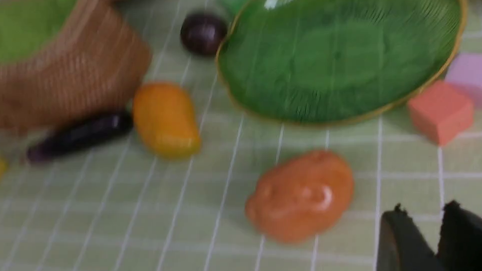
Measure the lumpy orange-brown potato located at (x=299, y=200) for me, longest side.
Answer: approximately 0.087 m
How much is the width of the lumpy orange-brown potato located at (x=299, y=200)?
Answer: approximately 0.059 m
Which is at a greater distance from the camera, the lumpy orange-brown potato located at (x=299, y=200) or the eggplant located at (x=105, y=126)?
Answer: the eggplant
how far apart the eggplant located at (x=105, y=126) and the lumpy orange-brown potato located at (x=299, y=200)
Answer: approximately 0.242 m
